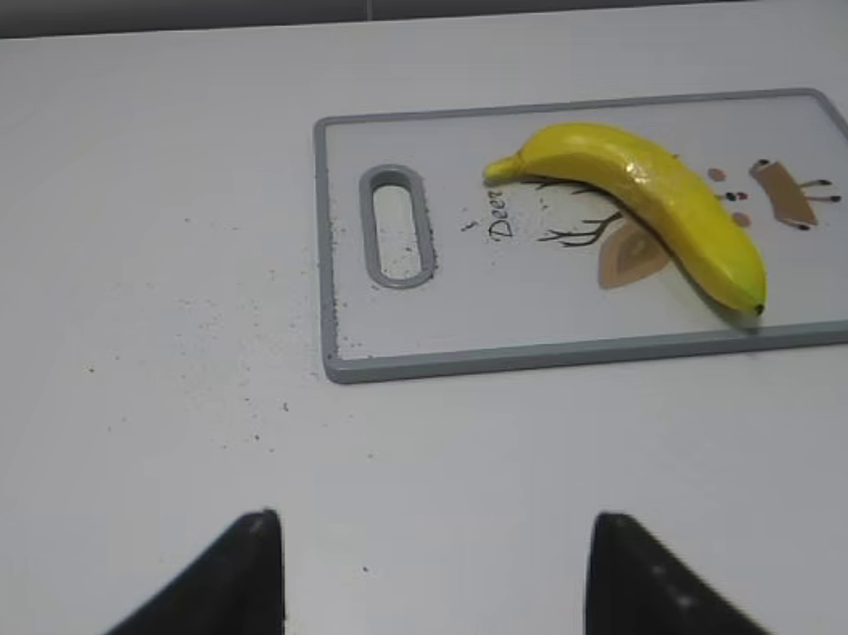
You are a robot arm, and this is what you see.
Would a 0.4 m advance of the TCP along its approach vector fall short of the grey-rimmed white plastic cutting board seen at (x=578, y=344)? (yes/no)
no
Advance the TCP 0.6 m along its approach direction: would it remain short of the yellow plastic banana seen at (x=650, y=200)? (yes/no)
no
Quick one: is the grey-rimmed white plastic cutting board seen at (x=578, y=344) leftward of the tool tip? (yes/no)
no
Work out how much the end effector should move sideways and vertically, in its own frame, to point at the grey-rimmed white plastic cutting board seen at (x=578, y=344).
right 0.081 m; down 0.068 m
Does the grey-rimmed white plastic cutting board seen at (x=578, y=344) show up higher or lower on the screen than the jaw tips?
higher
